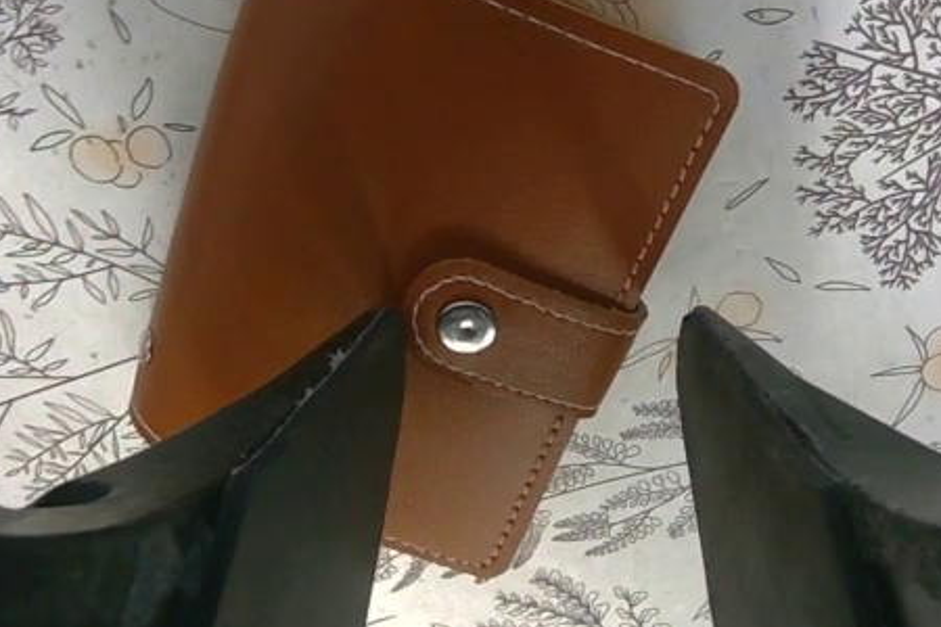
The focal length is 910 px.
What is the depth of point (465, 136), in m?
0.137
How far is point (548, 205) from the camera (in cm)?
14.0
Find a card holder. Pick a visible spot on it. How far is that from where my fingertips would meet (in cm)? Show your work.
Where the fingertips would meet: pixel (539, 328), depth ≈ 14.9 cm
Card holder: pixel (425, 168), depth ≈ 13.9 cm
Forward = object depth − fingertip depth = 13.9 − 14.9 = -1.0 cm
Right of the fingertips ≈ -1.7 cm
Down from the fingertips ≈ -2.6 cm
Straight-line distance = √(forward² + right² + down²) = √((-1.0)² + (-1.7)² + (-2.6)²) = 3.3 cm
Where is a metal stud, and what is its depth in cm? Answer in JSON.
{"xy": [465, 320], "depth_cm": 14.3}
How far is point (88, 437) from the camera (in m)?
0.187
